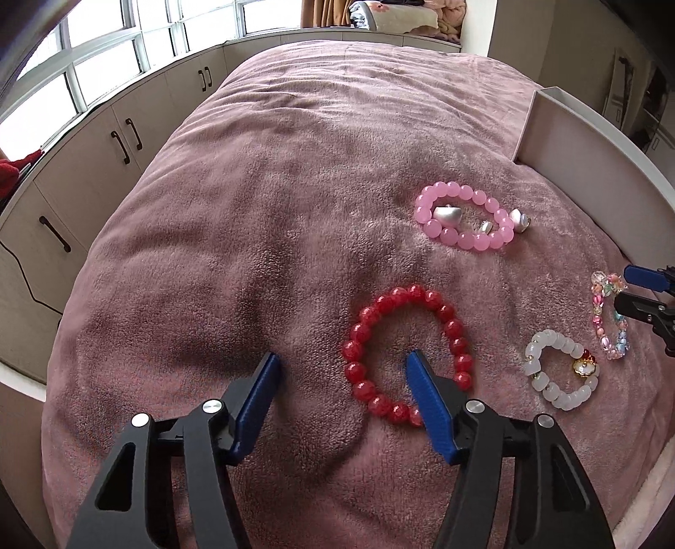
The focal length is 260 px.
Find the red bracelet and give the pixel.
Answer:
(407, 352)

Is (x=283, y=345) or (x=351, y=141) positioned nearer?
(x=283, y=345)

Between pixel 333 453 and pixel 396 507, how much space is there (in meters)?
0.039

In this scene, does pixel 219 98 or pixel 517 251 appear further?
pixel 219 98

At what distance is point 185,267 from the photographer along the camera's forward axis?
0.129m

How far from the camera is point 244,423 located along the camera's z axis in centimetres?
7.0

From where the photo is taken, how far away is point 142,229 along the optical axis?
14.3 centimetres

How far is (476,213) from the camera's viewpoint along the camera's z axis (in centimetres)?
16.7

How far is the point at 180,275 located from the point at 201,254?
0.058ft

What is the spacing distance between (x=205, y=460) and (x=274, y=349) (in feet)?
0.218

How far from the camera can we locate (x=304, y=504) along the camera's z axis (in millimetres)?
85

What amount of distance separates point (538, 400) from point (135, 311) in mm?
230

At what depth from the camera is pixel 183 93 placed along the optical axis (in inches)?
28.06

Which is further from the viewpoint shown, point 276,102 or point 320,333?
point 276,102

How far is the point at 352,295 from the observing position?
0.129m

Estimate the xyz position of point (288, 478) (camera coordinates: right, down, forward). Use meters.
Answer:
(-0.022, 0.081, 0.089)

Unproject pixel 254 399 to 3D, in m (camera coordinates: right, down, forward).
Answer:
(-0.030, 0.037, 0.081)

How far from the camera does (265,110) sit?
21.5 centimetres
